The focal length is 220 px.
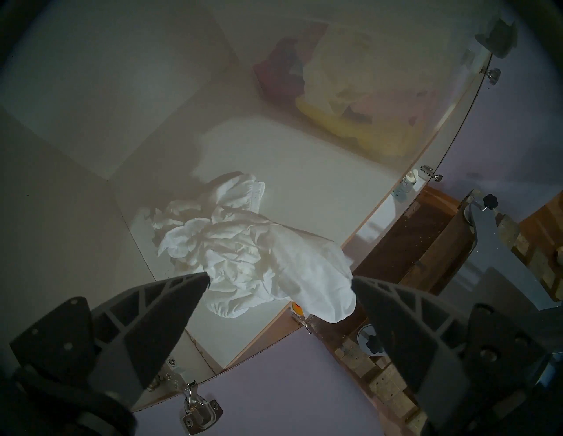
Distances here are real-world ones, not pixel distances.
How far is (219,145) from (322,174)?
220mm

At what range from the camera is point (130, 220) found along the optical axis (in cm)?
41.4

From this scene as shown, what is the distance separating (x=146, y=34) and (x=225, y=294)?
1.726ft

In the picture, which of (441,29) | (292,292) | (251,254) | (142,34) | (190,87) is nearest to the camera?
(441,29)

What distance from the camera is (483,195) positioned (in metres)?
0.763

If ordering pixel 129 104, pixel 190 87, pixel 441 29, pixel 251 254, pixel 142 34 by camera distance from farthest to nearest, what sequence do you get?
pixel 190 87
pixel 129 104
pixel 142 34
pixel 251 254
pixel 441 29

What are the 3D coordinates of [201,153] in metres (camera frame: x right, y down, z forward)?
(-0.161, -0.129, 0.426)

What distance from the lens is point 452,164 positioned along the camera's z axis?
0.827m

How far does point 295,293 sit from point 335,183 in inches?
6.90

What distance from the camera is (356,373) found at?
0.713 metres

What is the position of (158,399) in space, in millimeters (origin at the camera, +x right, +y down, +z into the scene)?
(-114, 171, 163)

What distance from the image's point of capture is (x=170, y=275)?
340 mm

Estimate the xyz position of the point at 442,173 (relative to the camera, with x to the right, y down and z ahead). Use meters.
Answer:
(0.759, -0.203, 0.918)

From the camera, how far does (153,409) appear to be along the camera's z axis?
0.144m

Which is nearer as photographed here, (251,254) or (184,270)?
(251,254)

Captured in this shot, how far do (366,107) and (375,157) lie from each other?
83 mm

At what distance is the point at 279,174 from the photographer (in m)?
0.355

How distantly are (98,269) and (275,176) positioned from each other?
30.0 cm

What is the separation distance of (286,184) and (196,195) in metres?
0.170

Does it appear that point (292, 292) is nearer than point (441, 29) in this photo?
No

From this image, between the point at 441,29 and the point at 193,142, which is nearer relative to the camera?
the point at 441,29

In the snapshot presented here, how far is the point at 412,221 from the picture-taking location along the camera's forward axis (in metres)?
1.076

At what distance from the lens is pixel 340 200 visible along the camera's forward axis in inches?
12.16
